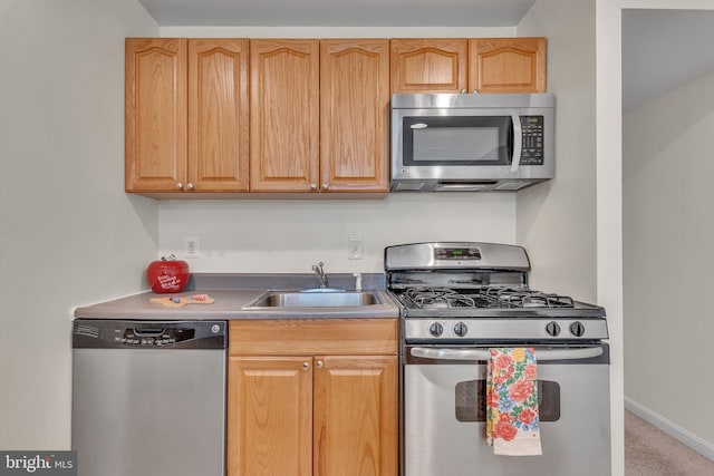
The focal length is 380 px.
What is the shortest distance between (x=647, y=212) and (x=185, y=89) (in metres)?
3.13

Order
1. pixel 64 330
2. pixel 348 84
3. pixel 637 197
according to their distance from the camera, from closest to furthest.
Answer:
pixel 64 330 < pixel 348 84 < pixel 637 197

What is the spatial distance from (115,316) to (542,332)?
5.42 feet

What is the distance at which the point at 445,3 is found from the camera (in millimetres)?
1950

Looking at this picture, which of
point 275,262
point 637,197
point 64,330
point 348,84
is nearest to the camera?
point 64,330

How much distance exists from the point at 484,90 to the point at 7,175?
1.94 m

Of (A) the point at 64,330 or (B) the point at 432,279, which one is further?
(B) the point at 432,279

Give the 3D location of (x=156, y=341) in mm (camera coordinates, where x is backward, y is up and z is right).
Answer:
(-1492, -404, -779)

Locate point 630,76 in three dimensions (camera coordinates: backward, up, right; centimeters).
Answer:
(-242, 102, 173)

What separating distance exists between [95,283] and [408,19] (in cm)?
201

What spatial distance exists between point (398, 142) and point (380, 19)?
0.79m

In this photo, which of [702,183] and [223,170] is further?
[702,183]

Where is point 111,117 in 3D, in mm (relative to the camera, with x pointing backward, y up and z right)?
(-1739, 546, -1115)

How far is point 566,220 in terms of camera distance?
174 centimetres

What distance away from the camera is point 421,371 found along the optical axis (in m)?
1.46

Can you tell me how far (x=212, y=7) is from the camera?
1969 millimetres

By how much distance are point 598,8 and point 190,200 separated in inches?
83.8

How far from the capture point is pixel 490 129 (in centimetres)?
181

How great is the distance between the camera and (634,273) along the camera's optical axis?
115 inches

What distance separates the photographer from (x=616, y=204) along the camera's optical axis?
151 cm

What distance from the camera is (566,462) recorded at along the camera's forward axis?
1.45 m

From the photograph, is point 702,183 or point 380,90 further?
point 702,183

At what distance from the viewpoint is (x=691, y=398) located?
2.43 metres
